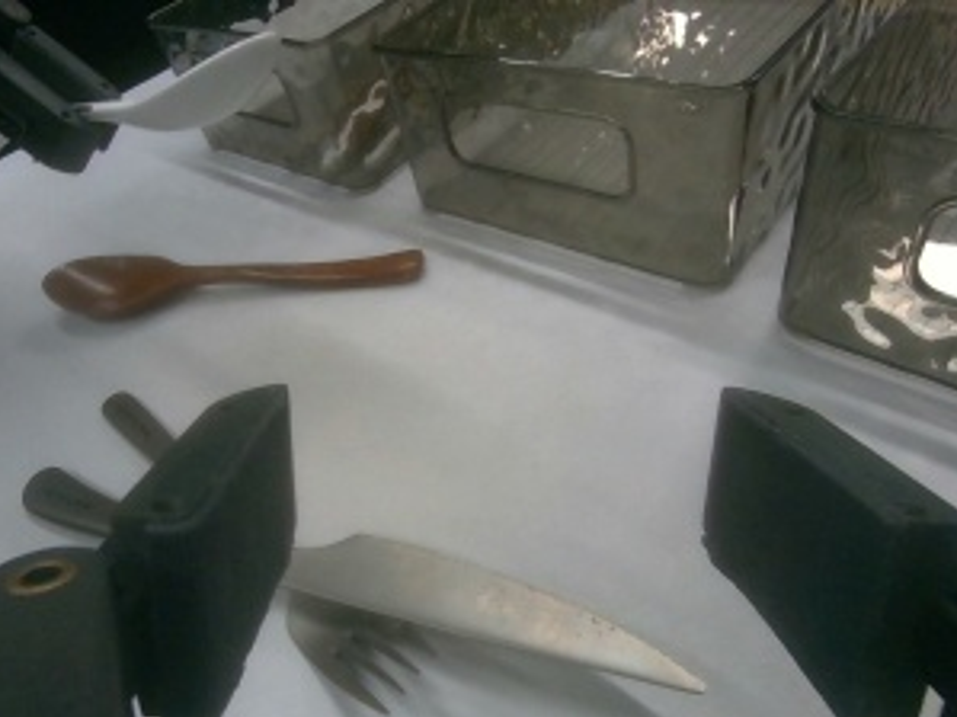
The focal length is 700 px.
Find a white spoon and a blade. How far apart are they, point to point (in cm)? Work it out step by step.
White spoon: pixel (209, 91), depth ≈ 23.0 cm
Blade: pixel (379, 574), depth ≈ 18.5 cm
Gap in the image plane ≈ 16.0 cm
Depth gap = 23.0 − 18.5 = 4.5 cm
Total distance = √(gap in the image plane² + depth gap²) = √(16.0² + 4.5²) = 16.6 cm
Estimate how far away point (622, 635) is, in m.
0.156
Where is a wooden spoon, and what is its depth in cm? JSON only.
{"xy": [100, 286], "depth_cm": 31.4}
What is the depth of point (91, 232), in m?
0.386
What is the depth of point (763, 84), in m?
0.202
